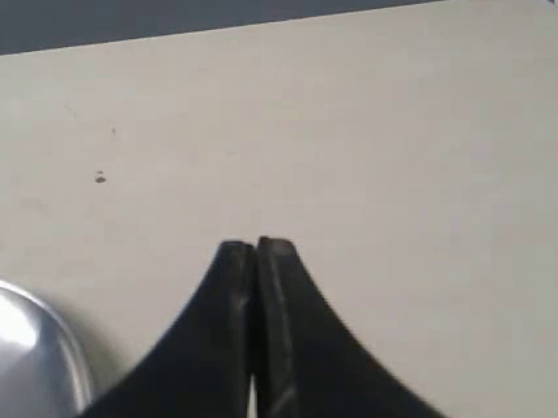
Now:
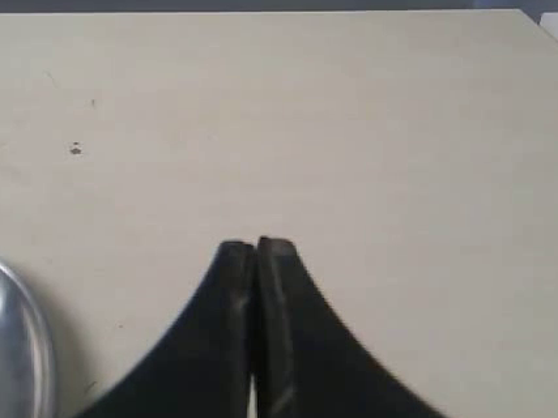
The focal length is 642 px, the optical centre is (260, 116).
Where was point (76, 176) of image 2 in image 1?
[102, 205]
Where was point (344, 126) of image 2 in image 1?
[362, 126]
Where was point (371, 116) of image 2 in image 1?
[389, 114]
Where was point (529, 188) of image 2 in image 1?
[557, 168]
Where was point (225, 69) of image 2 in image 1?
[239, 84]
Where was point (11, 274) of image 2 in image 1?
[44, 306]
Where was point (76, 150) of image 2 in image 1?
[101, 179]
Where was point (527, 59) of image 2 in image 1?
[542, 39]
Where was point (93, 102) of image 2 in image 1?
[113, 131]
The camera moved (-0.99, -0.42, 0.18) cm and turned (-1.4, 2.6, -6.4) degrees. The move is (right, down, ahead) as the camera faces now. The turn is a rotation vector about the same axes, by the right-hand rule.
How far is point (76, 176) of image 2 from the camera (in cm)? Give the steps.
Match in image 1: (102, 205)
Lens distortion: small
With the camera's turn undone = (102, 205) rotated by (1.4, -2.6, 6.4) degrees = (63, 170)
Parallax in x = 63 - 76 = -13 px
Pixels from centre = 63 - 260 = -197 px
Depth = (focal length * move right - pixels from centre * move ahead) / parallax = (642 * (-0.99) - (-197) * 0.18) / (-13) = (-635.58 - (-35.46)) / (-13) = -600.12 / (-13) = 46.2 cm
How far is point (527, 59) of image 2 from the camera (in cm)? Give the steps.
Match in image 1: (542, 39)
Lens distortion: small
With the camera's turn undone = (542, 39) rotated by (1.4, -2.6, 6.4) degrees = (516, 55)
Parallax in x = 516 - 527 = -11 px
Pixels from centre = 516 - 260 = 256 px
Depth = (focal length * move right - pixels from centre * move ahead) / parallax = (642 * (-0.99) - 256 * 0.18) / (-11) = (-635.58 - 46.08) / (-11) = -681.66 / (-11) = 62.0 cm
